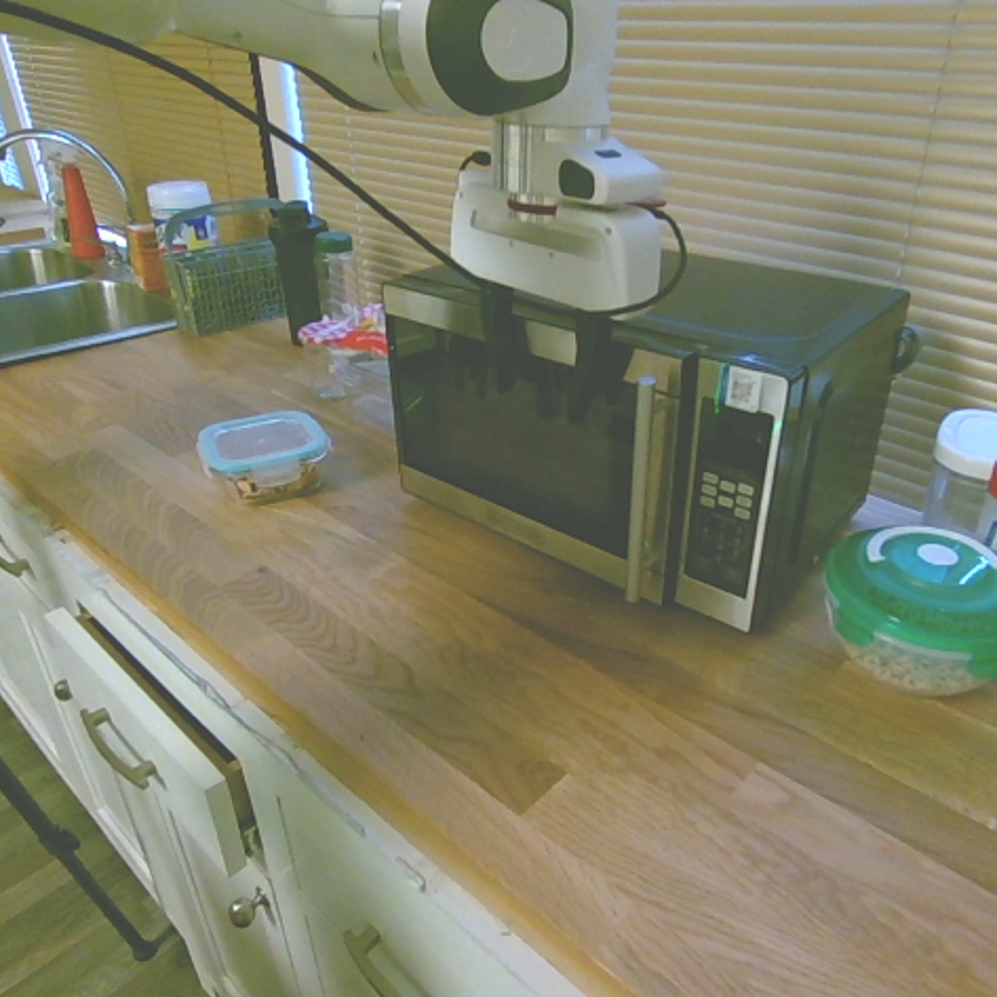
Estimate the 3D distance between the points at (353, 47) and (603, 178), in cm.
18.0
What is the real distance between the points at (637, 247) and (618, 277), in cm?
2.4
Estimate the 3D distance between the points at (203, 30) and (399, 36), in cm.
11.3
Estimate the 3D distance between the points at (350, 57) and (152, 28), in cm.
18.1
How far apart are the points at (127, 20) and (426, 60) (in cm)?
17.5
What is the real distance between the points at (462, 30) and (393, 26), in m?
0.05
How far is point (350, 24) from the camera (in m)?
0.53
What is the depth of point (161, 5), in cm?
37.7
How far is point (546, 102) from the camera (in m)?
0.56
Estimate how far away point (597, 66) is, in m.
0.57
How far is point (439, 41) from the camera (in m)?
0.48
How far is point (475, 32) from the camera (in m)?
0.48
